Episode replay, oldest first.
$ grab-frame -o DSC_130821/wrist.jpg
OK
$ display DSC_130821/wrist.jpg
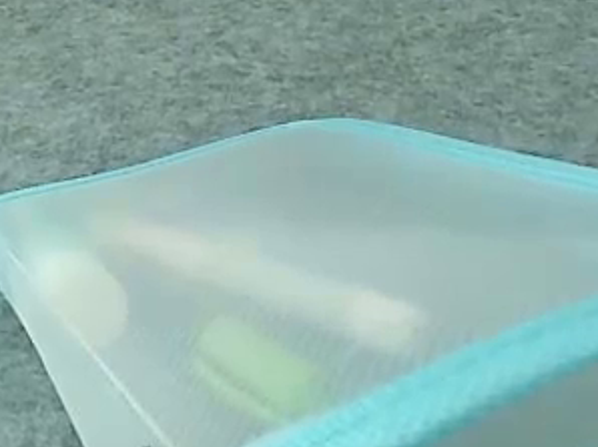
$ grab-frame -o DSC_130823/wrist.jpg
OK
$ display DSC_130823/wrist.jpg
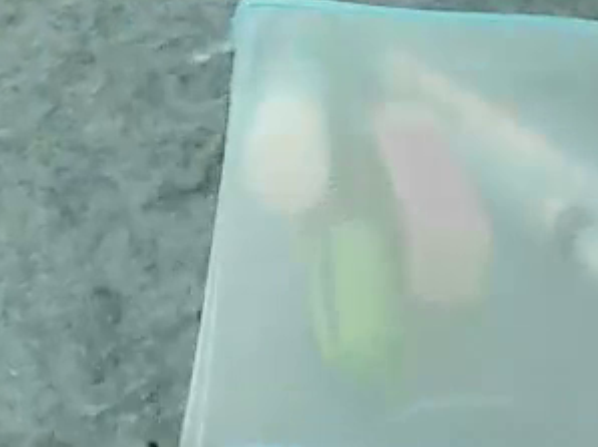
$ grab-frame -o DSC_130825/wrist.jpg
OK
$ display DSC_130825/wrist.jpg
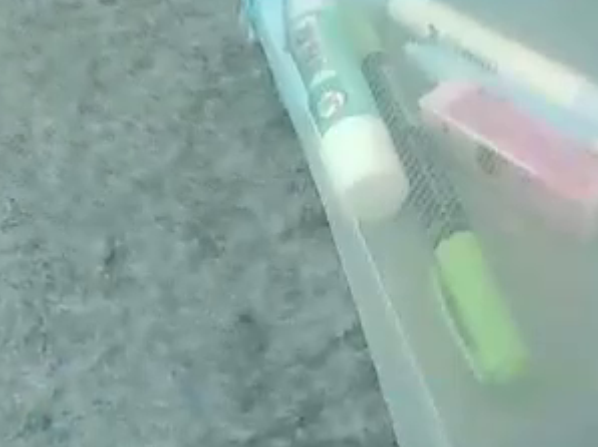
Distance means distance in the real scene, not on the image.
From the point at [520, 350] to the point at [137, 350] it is 10 centimeters.
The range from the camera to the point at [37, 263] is 27 centimeters.
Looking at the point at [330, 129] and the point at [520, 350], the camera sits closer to the point at [520, 350].
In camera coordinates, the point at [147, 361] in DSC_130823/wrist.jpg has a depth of 23 centimeters.
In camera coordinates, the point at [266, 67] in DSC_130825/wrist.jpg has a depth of 30 centimeters.
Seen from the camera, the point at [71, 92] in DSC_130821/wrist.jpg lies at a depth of 35 centimeters.
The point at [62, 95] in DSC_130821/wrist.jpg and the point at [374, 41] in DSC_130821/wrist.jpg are 12 centimeters apart.
